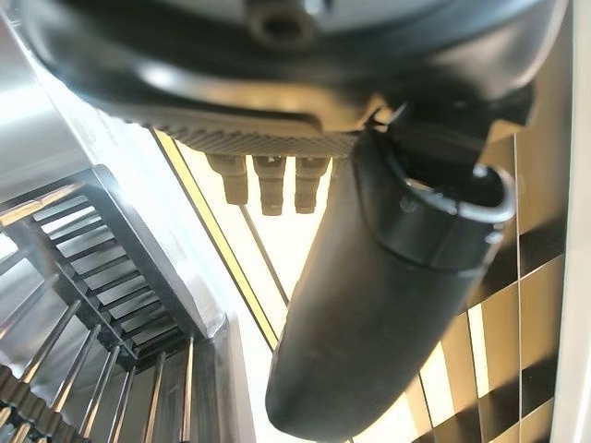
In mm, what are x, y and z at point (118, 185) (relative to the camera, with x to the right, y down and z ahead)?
(-191, -49, 285)

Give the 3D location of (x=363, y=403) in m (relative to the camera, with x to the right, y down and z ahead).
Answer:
(0.015, 0.046, 0.077)

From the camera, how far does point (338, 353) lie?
7.0 cm

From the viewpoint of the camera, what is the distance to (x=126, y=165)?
297 mm

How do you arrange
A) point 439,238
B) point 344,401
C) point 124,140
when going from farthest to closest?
point 124,140 → point 344,401 → point 439,238

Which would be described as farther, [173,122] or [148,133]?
[148,133]

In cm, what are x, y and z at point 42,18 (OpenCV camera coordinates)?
(-4.1, -3.3, 4.2)

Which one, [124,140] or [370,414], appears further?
[124,140]

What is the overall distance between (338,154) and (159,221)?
29.7 cm

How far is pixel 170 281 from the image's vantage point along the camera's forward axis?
322 mm

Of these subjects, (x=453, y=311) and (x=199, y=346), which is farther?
(x=199, y=346)

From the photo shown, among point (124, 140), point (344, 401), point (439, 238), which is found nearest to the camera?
point (439, 238)

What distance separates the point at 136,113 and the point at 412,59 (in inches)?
2.10

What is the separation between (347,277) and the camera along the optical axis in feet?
0.20

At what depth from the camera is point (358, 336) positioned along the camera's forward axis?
0.07 m

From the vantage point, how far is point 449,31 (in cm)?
4.4

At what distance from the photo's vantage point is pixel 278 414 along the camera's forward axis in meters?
0.09

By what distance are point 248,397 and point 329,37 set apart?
325 millimetres

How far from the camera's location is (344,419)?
0.267 feet

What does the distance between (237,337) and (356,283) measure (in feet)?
1.12

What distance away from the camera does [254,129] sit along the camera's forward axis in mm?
63

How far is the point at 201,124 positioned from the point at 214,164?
0.153ft
